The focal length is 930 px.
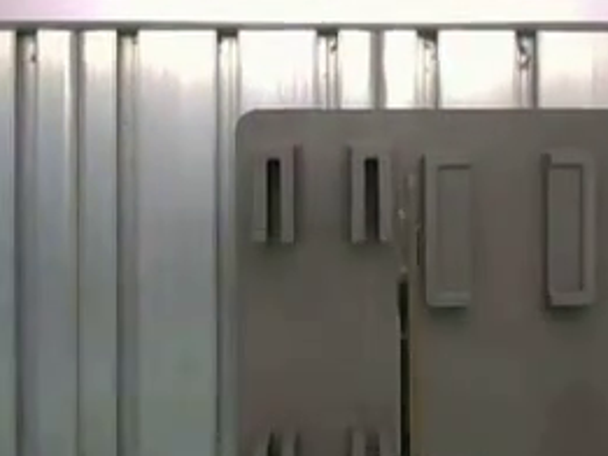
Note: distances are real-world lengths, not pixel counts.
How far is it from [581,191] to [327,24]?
11.9cm

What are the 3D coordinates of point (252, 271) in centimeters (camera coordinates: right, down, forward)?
(-1.9, 1.6, 36.4)

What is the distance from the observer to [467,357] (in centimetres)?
36.3

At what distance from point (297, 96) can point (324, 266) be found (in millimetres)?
68

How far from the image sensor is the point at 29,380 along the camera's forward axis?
0.379 metres

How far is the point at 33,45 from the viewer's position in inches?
14.64

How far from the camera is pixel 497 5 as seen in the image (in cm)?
36.1

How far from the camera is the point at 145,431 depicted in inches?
14.83

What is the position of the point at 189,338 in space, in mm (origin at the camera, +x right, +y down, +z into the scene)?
(-44, 43, 373)

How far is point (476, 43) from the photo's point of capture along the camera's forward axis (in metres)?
0.362

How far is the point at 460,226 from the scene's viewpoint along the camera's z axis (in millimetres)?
350

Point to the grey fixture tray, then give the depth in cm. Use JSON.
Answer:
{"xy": [595, 368], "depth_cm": 36.2}

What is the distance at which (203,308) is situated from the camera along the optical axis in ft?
1.221

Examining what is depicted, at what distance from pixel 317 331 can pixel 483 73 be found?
0.121m

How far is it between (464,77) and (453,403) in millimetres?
128
